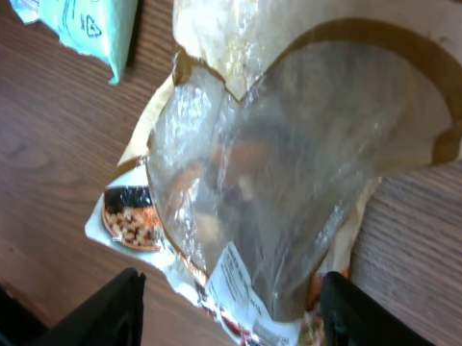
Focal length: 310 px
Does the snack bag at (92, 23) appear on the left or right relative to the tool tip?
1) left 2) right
1
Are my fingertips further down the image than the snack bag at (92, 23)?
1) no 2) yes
2
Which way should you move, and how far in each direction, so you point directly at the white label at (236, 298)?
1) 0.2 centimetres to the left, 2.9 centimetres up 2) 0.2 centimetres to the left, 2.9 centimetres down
2
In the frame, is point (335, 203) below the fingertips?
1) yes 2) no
2
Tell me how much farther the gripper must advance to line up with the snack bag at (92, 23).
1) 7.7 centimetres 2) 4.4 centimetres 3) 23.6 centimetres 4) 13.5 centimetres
1
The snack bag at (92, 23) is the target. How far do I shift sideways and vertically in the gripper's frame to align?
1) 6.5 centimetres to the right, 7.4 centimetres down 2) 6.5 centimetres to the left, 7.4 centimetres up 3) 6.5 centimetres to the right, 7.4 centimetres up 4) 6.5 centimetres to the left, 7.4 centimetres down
2
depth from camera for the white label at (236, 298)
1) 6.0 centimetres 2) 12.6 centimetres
2
